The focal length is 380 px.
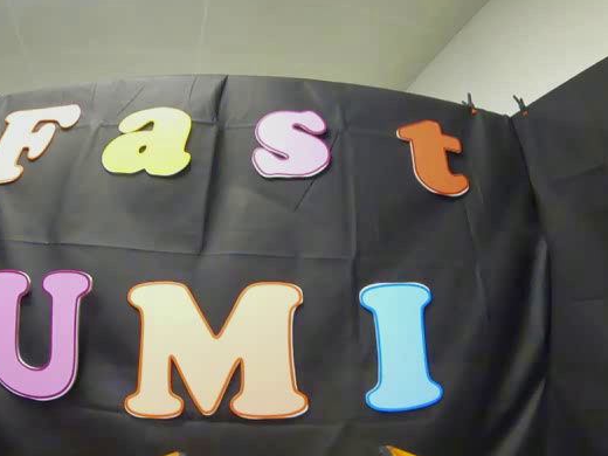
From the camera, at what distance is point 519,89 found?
3.671 ft

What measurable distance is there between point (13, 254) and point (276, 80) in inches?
31.69

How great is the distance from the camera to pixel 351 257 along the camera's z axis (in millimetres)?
755

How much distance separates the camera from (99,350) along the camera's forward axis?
583mm

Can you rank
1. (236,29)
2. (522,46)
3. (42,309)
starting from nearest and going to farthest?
(42,309)
(522,46)
(236,29)

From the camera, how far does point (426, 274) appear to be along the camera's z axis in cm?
77.4

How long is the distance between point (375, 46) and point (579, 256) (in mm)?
1596

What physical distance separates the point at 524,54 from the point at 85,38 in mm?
2040

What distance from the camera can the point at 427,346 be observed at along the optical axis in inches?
27.84

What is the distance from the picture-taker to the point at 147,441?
537mm

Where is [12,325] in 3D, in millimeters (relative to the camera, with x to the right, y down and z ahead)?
(-579, 191, 548)

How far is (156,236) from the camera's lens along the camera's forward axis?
69.5 cm

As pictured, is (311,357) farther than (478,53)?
No

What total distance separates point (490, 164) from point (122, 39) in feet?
6.076

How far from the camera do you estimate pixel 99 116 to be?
80.3 centimetres

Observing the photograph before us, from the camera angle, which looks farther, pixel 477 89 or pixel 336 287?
pixel 477 89

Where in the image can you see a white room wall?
(555,34)

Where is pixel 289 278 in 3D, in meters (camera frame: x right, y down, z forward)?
(-0.028, 0.111, 0.711)
